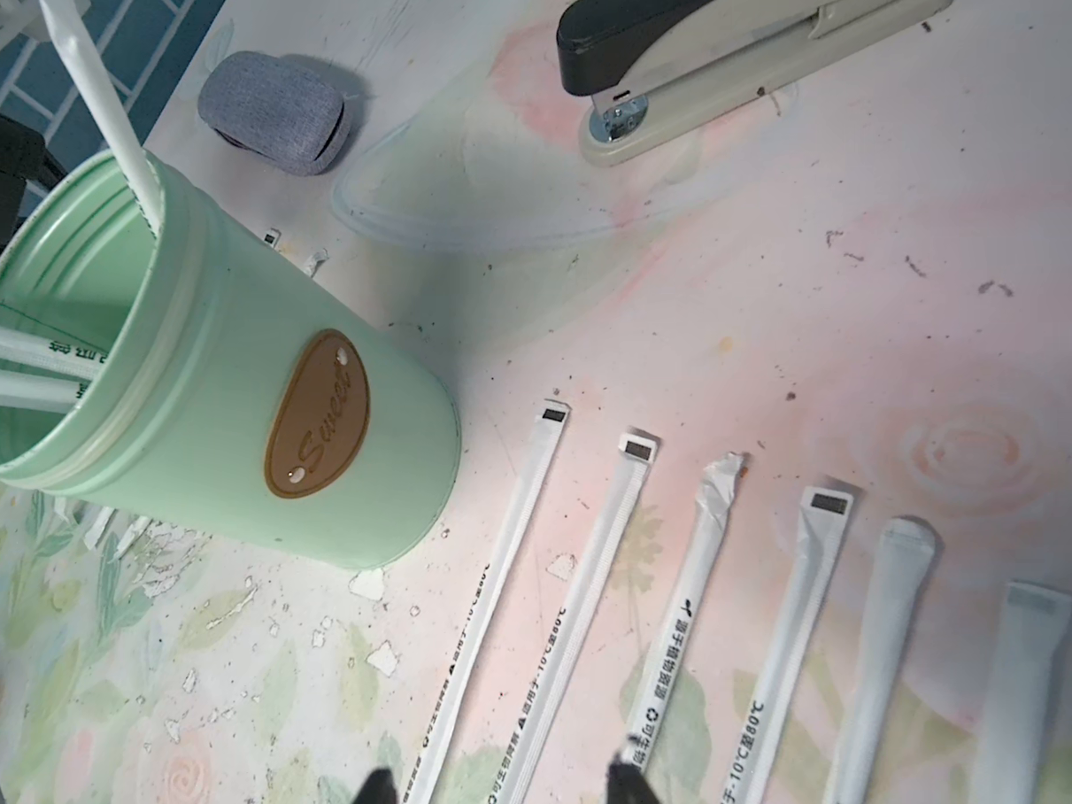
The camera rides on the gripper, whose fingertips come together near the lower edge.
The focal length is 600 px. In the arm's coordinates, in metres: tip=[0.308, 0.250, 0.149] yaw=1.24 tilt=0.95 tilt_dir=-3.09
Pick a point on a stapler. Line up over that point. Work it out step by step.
Stapler: at (681, 42)
Going straight down, the gripper lands at: (674, 753)
Gap right in the picture ≈ 0.041 m
Gap up in the picture ≈ 0.252 m
Picture right, in the arm's axes = (cos(yaw), sin(yaw)) = (cos(1.24), sin(1.24)) = (0.325, 0.946)
Picture up, in the arm's axes = (-sin(yaw), cos(yaw)) = (-0.946, 0.325)
Move = gap right · picture right + gap up · picture up = 0.041 · (0.325, 0.946) + 0.252 · (-0.946, 0.325) = (-0.225, 0.121) m
Goal = tip + move = (0.308, 0.250) + (-0.225, 0.121) = (0.083, 0.371) m
Length of the move = √((-0.225)² + 0.121²) = 0.255 m
Lined up before the move (within 0.02 m)? 0.255 ≥ 0.02, so no
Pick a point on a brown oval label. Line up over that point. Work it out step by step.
Brown oval label: at (320, 426)
Going straight down, the gripper lands at: (674, 753)
Gap right in the picture ≈ -0.091 m
Gap up in the picture ≈ 0.098 m
Picture right, in the arm's axes = (cos(yaw), sin(yaw)) = (cos(1.24), sin(1.24)) = (0.325, 0.946)
Picture up, in the arm's axes = (-sin(yaw), cos(yaw)) = (-0.946, 0.325)
Move = gap right · picture right + gap up · picture up = -0.091 · (0.325, 0.946) + 0.098 · (-0.946, 0.325) = (-0.122, -0.054) m
Goal = tip + move = (0.308, 0.250) + (-0.122, -0.054) = (0.186, 0.196) m
Length of the move = √((-0.122)² + (-0.054)²) = 0.133 m
Lined up before the move (within 0.02 m)? 0.133 ≥ 0.02, so no
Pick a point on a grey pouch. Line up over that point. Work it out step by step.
Grey pouch: at (273, 109)
Going straight down, the gripper lands at: (674, 753)
Gap right in the picture ≈ -0.215 m
Gap up in the picture ≈ 0.364 m
Picture right, in the arm's axes = (cos(yaw), sin(yaw)) = (cos(1.24), sin(1.24)) = (0.325, 0.946)
Picture up, in the arm's axes = (-sin(yaw), cos(yaw)) = (-0.946, 0.325)
Move = gap right · picture right + gap up · picture up = -0.215 · (0.325, 0.946) + 0.364 · (-0.946, 0.325) = (-0.414, -0.085) m
Goal = tip + move = (0.308, 0.250) + (-0.414, -0.085) = (-0.106, 0.165) m
Length of the move = √((-0.414)² + (-0.085)²) = 0.423 m
Lined up before the move (within 0.02 m)? 0.423 ≥ 0.02, so no
